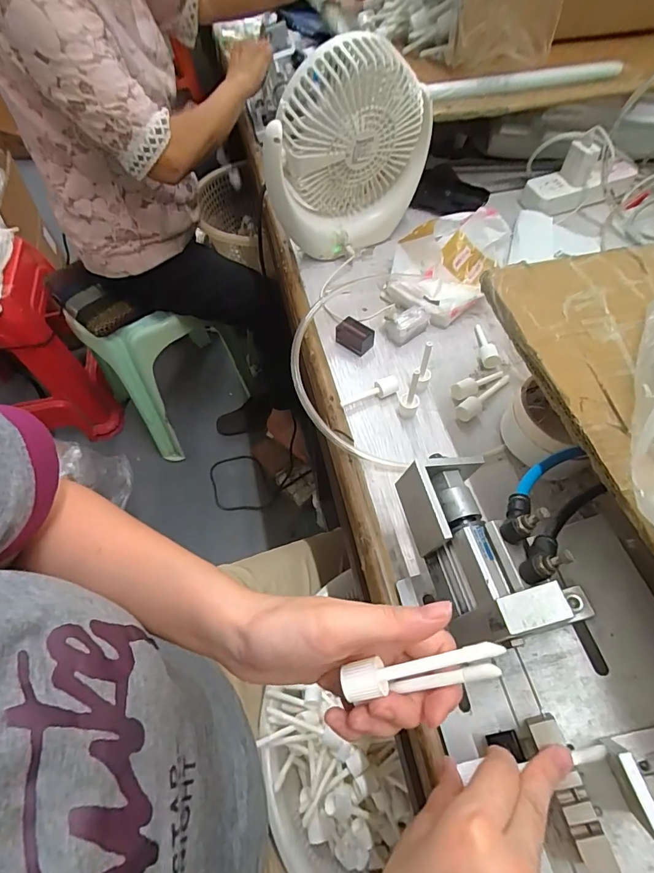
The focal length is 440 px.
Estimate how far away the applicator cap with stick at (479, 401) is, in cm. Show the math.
Opposite edges: (455, 418), (509, 379)
Real span ≈ 6.7 cm
Apparent span = sqrt((509 - 455)^2 + (418 - 379)^2) = 67 px
Depth = focal length * real span / apparent span = 440 * 6.7 / 67 = 44.0 cm
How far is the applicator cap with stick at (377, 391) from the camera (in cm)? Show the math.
Opposite edges: (341, 404), (398, 384)
Real span ≈ 6.3 cm
Apparent span = sqrt((398 - 341)^2 + (404 - 384)^2) = 60 px
Depth = focal length * real span / apparent span = 440 * 6.3 / 60 = 46.2 cm
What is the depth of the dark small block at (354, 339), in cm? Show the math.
Opposite edges: (337, 325), (372, 347)
Real span ≈ 4.7 cm
Apparent span = sqrt((372 - 337)^2 + (347 - 325)^2) = 41 px
Depth = focal length * real span / apparent span = 440 * 4.7 / 41 = 50.4 cm
